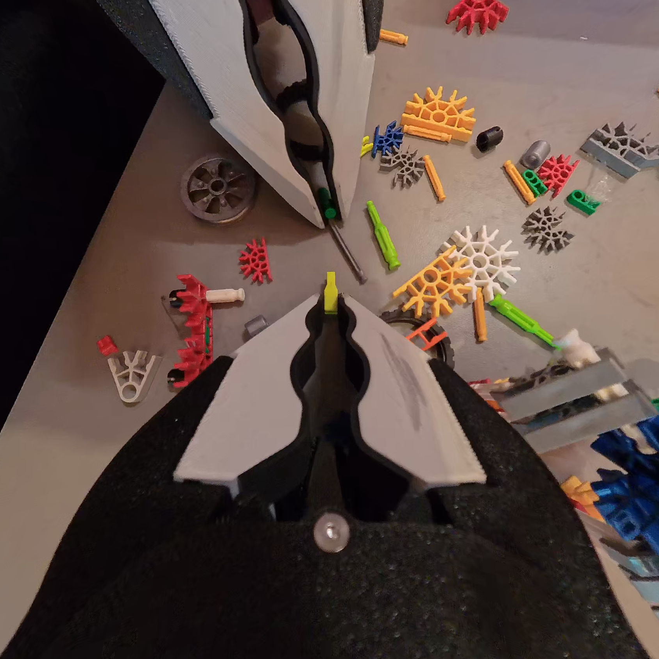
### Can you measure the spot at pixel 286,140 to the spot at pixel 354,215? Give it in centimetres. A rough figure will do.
I'd say 5 cm.

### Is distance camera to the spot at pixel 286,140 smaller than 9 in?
yes

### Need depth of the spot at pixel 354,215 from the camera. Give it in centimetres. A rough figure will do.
Roughly 16 cm from the viewpoint.

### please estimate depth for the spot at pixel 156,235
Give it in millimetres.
Approximately 167 mm.

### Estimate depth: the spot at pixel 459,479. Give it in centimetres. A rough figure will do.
The depth is 6 cm.

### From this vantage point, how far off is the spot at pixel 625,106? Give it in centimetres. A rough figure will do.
17 cm or so.

